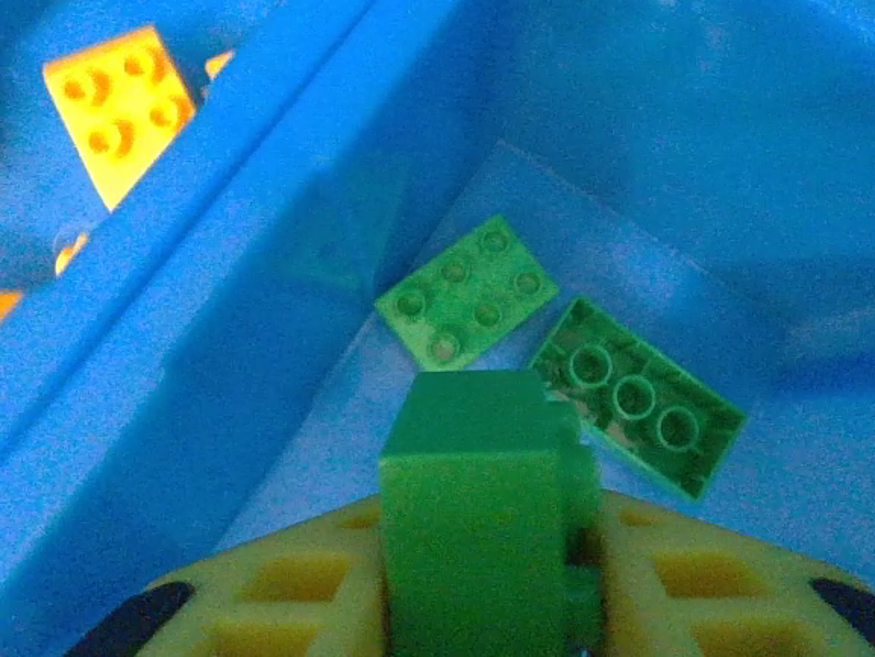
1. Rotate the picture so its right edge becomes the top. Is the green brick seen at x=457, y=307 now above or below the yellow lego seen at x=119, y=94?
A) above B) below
A
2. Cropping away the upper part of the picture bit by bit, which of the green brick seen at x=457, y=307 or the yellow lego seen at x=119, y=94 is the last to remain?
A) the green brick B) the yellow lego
A
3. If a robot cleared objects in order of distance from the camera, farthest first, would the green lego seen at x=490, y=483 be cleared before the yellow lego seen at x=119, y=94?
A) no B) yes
A
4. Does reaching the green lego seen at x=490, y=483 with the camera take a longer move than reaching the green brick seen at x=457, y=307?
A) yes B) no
B
